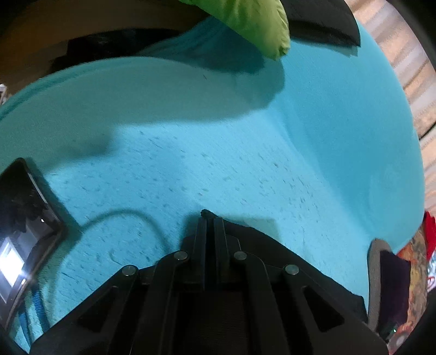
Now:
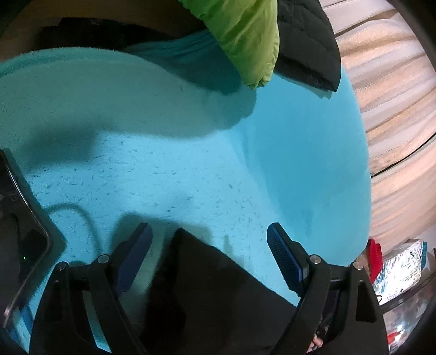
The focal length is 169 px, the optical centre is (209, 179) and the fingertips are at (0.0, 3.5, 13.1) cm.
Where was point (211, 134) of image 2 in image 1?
[248, 115]
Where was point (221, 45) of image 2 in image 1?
[226, 23]
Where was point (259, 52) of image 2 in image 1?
[264, 18]
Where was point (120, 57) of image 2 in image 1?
[132, 60]
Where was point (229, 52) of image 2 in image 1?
[237, 27]
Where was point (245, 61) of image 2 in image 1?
[255, 31]
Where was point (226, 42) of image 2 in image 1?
[228, 17]
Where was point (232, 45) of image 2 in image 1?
[235, 19]
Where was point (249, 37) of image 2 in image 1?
[246, 5]
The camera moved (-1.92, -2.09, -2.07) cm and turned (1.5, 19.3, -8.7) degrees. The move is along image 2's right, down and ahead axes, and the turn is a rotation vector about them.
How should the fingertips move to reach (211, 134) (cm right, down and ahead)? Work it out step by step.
Match in image 1: (248, 115)
Lens distortion: too large to triangulate
Estimated depth ≈ 33.6 cm
Right of the camera ≈ 0.5 cm
Down from the camera ≈ -9.1 cm
Offset = (right, down, depth) - fingertips = (0.5, -9.1, 33.6) - (0.0, 3.5, 13.1) = (0.5, -12.6, 20.5) cm
Would the fingertips close on that exact spot? no
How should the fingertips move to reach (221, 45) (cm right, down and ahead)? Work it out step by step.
Match in image 1: (226, 23)
Lens distortion: too large to triangulate
Estimated depth ≈ 21.1 cm
Right of the camera ≈ 1.9 cm
Down from the camera ≈ -21.7 cm
Offset = (right, down, depth) - fingertips = (1.9, -21.7, 21.1) - (0.0, 3.5, 13.1) = (1.9, -25.2, 8.0) cm
Would the fingertips close on that exact spot? no
